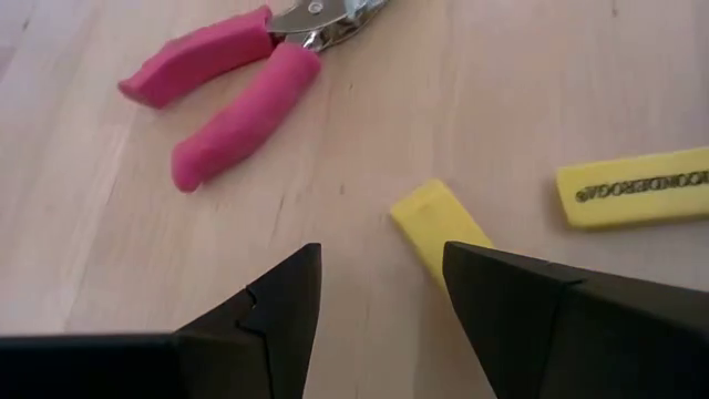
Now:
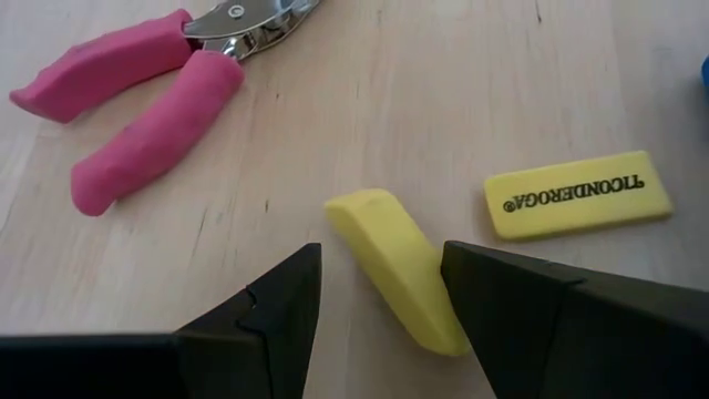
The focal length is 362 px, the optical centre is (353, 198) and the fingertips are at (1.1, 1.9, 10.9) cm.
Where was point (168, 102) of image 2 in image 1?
[253, 92]
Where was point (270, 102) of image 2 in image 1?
[344, 93]
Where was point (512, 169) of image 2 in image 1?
[584, 160]
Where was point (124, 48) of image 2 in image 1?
[214, 41]
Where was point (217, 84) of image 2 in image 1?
[296, 75]
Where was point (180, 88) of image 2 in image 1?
[264, 78]
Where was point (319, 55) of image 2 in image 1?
[390, 49]
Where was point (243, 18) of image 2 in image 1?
[320, 14]
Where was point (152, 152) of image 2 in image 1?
[238, 136]
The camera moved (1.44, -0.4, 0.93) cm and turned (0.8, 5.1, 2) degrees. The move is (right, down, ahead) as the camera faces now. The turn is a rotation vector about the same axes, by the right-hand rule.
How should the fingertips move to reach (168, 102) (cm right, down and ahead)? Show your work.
In image 1: (253, 92)
Lens distortion: small
With the camera's turn undone = (253, 92) rotated by (-0.8, -5.1, -2) degrees = (214, 99)
Disparity in x = 214 − 168 = 46 px
Pixels from centre = 214 − 353 = -139 px
Depth = (focal length × move right − pixels from centre × move ahead) ÷ disparity = (362 × 1.44 − (-139) × 0.93) ÷ 46 = (521.28 − (-129.27)) ÷ 46 = 650.55 ÷ 46 = 14.1 cm
Right of the camera = (x − centre x) × depth ÷ focal length = (168 − 353) × 14.1 ÷ 362 = -7.2 cm
Down from the camera = (y − centre y) × depth ÷ focal length = (102 − 198) × 14.1 ÷ 362 = -3.7 cm
Offset = (right, down, depth) − fingertips = (-7.2, -3.7, 14.1) − (1.1, 1.9, 10.9) = (-8.3, -5.6, 3.2) cm
Between the fingers? no
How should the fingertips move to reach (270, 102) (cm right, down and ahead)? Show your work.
In image 1: (344, 93)
Lens distortion: small
With the camera's turn undone = (344, 93) rotated by (-0.8, -5.1, -2) degrees = (308, 99)
Disparity in x = 308 − 270 = 38 px
Pixels from centre = 308 − 353 = -45 px
Depth = (focal length × move right − pixels from centre × move ahead) ÷ disparity = (362 × 1.44 − (-45) × 0.93) ÷ 38 = (521.28 − (-41.85)) ÷ 38 = 563.13 ÷ 38 = 14.8 cm
Right of the camera = (x − centre x) × depth ÷ focal length = (270 − 353) × 14.8 ÷ 362 = -3.4 cm
Down from the camera = (y − centre y) × depth ÷ focal length = (102 − 198) × 14.8 ÷ 362 = -3.9 cm
Offset = (right, down, depth) − fingertips = (-3.4, -3.9, 14.8) − (1.1, 1.9, 10.9) = (-4.5, -5.8, 3.9) cm
Between the fingers? no
